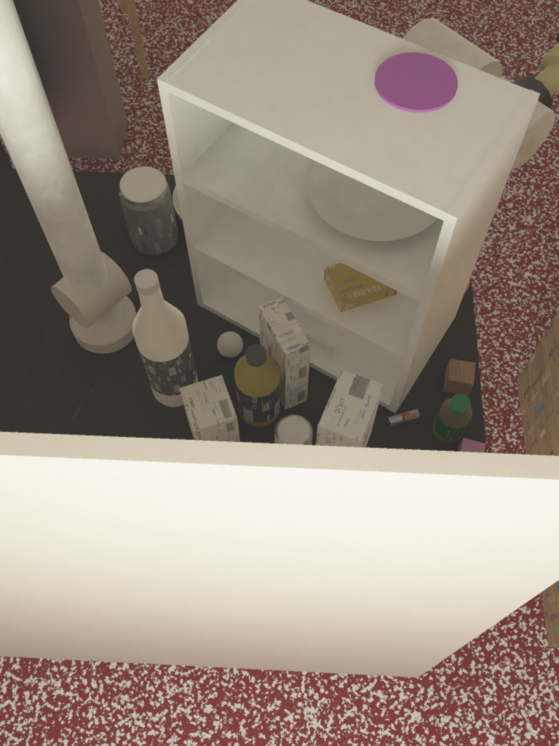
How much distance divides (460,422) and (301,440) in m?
0.252

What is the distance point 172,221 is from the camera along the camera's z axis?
130.4 cm

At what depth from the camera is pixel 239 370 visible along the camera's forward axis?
1078mm

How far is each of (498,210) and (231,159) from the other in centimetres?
161.0

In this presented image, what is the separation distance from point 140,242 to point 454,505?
850 millimetres

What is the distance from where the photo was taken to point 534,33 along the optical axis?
282.0cm

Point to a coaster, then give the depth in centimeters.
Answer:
[415,82], 86.4 centimeters

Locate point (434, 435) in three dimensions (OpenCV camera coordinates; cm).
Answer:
(24.6, 9.8, 117.7)

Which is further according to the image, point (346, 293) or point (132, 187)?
point (132, 187)

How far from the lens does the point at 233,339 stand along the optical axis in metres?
1.213

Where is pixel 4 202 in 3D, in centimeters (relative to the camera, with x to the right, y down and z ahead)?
(-52.0, -32.2, 140.5)

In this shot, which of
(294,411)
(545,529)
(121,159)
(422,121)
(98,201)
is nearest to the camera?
(545,529)

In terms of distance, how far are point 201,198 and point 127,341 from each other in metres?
0.293

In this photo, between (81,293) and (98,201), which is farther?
(98,201)

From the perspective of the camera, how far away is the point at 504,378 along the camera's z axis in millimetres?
2123

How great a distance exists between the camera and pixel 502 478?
58.3cm

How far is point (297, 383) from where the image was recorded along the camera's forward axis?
113.6 centimetres

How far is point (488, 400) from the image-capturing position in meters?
2.091
